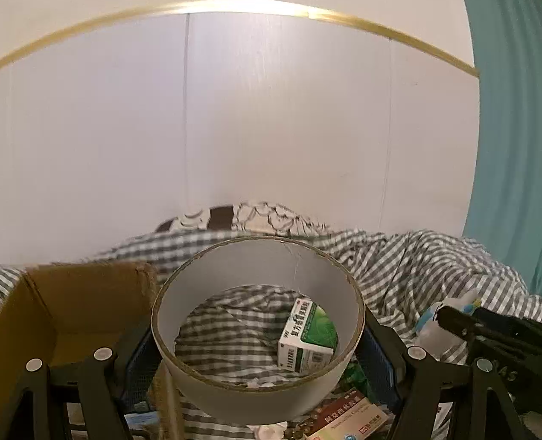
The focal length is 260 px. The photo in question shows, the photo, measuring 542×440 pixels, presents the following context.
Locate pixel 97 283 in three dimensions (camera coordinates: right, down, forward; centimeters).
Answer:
(-24.6, 8.8, 30.7)

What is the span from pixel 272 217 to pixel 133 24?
16.70 inches

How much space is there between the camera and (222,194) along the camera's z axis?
1.505 feet

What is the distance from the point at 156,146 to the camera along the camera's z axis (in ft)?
1.328

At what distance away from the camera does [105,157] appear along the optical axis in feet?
1.274

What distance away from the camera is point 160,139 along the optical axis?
40.2 centimetres

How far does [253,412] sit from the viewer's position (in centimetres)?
6.7

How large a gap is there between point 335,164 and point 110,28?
0.496 metres

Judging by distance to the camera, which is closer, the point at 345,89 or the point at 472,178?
the point at 345,89

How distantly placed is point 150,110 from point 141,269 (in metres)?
0.260

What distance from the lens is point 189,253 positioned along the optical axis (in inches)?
14.62

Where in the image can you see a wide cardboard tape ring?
[258,383]

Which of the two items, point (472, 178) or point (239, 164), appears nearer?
point (239, 164)

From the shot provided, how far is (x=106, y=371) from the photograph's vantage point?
59mm

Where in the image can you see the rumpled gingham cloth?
[418, 264]

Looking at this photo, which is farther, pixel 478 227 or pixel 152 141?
pixel 478 227

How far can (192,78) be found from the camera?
37.8 centimetres

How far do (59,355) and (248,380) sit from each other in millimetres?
316

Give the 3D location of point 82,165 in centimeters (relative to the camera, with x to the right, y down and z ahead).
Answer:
(-34.0, -10.3, 38.2)
